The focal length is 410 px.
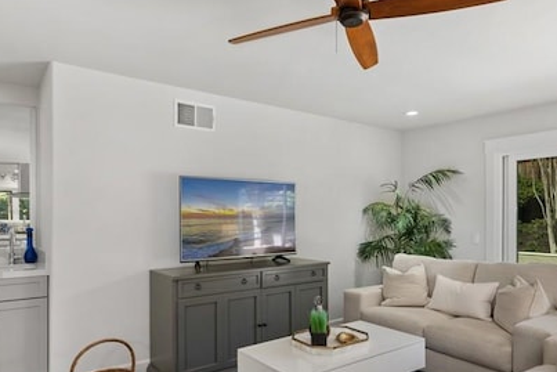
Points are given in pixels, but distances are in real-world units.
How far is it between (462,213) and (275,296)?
107 inches

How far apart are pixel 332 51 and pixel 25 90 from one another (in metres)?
2.71

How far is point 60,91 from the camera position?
3076 millimetres

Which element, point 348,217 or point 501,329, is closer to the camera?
point 501,329

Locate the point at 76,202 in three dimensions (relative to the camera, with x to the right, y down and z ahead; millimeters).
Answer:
(-1560, 135, 3087)

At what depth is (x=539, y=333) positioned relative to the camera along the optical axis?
8.33 ft

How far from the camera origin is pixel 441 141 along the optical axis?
519 centimetres

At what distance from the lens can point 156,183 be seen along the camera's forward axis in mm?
3500

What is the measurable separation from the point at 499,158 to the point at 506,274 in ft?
5.63

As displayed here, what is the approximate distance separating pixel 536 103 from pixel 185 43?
11.7 feet

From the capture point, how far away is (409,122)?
200 inches

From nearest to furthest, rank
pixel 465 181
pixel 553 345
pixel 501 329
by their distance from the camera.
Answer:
pixel 553 345
pixel 501 329
pixel 465 181

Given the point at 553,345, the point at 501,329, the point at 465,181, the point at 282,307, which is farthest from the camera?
the point at 465,181

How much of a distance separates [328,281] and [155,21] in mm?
3026

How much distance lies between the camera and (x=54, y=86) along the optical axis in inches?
120

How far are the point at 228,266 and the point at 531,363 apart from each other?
234 cm

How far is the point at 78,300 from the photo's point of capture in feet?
9.97

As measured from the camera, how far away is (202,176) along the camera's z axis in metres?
3.71

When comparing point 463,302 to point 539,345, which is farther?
point 463,302

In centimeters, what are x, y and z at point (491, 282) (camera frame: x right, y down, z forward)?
(178, 82, 339)

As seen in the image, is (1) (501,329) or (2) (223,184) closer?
(1) (501,329)

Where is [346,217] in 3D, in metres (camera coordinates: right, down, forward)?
(0.81, 0.40, 4.91)

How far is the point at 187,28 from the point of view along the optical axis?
2.54 metres
